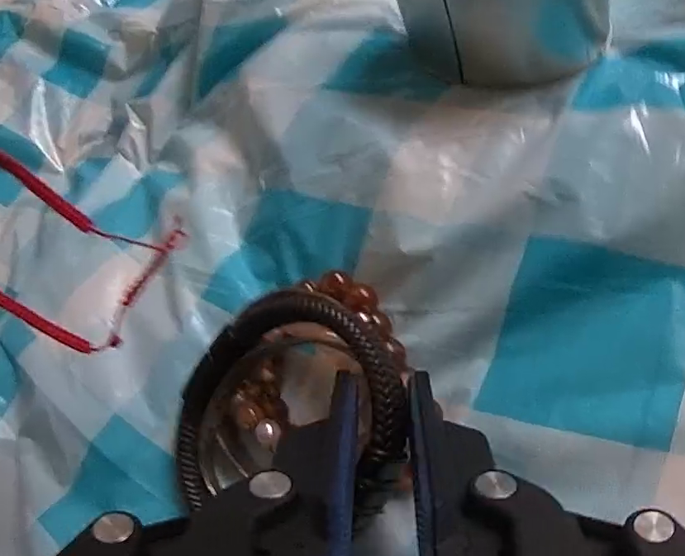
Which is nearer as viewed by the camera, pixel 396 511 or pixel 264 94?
pixel 396 511

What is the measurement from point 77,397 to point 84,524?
4.9 cm

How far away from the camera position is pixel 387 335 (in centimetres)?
15.8

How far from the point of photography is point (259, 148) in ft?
0.726

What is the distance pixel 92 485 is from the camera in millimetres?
155

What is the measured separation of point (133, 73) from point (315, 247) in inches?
11.08

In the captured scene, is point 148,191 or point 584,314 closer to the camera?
point 584,314

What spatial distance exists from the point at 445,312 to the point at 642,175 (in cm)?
7.7

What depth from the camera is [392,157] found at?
18.4cm

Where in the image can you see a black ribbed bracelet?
[380,372]

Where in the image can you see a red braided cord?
[37, 199]

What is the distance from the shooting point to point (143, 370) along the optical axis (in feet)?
0.593

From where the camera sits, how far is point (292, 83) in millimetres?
231

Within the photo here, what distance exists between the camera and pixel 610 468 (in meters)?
0.105

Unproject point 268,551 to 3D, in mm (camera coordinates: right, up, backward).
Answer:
(-12, -42, -70)

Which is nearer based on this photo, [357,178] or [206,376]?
[206,376]

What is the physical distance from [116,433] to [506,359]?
13.5 centimetres

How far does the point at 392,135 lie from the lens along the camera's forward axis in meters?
0.190

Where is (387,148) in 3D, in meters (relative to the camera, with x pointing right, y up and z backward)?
(0.017, 0.049, -0.187)
